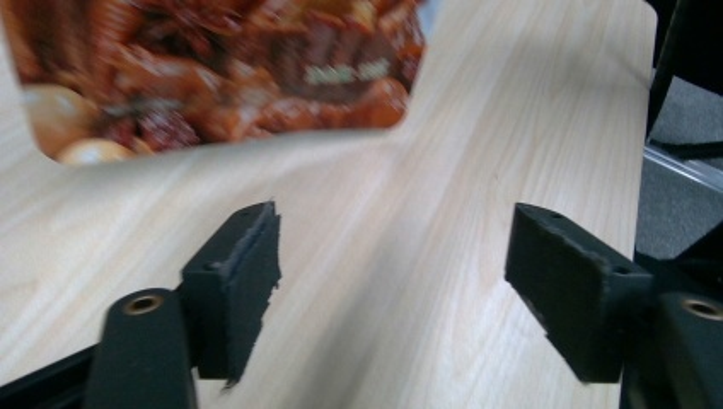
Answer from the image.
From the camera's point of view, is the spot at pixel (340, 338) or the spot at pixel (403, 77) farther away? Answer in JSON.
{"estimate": "spot at pixel (403, 77)"}

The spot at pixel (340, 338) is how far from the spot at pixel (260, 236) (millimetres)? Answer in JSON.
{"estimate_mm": 87}

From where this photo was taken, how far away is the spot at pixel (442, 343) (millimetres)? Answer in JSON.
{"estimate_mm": 160}

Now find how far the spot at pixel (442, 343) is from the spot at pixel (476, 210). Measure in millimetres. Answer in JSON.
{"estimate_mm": 73}

